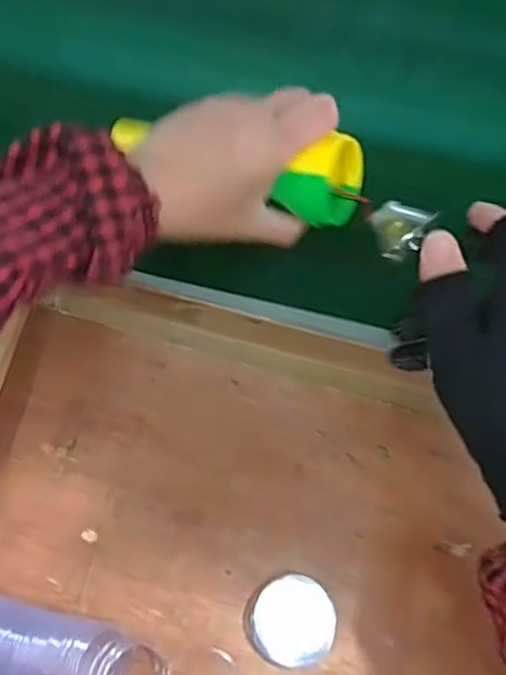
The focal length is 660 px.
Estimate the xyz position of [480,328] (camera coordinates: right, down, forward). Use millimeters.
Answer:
(109, -5, 340)

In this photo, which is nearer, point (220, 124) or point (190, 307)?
point (220, 124)

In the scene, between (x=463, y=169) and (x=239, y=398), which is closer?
(x=239, y=398)

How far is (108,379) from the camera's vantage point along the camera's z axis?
0.460 metres

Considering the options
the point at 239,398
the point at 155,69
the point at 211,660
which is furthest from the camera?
the point at 155,69

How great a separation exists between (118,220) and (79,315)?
15.2 cm

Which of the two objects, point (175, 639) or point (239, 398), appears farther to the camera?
point (239, 398)

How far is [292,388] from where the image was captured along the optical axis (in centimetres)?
47.8

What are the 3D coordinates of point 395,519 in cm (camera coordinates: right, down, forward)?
(9.0, 11.8, 45.2)

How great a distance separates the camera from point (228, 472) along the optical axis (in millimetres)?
455

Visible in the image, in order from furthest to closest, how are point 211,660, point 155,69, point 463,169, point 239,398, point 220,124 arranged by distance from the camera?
1. point 155,69
2. point 463,169
3. point 239,398
4. point 211,660
5. point 220,124

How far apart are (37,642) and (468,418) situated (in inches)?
10.55

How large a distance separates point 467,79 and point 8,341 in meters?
0.461

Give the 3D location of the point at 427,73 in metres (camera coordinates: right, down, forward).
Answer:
(0.154, -0.240, 0.620)

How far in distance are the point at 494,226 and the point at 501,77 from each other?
0.305 meters

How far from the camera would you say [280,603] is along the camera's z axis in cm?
42.4

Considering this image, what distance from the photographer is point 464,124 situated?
2.031 ft

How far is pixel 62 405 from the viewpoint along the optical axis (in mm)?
451

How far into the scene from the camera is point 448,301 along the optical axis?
34.6 cm

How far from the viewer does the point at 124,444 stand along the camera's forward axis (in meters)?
0.452

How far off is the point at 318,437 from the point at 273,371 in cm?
5.5

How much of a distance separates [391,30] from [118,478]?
466mm

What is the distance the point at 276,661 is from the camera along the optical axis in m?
0.416
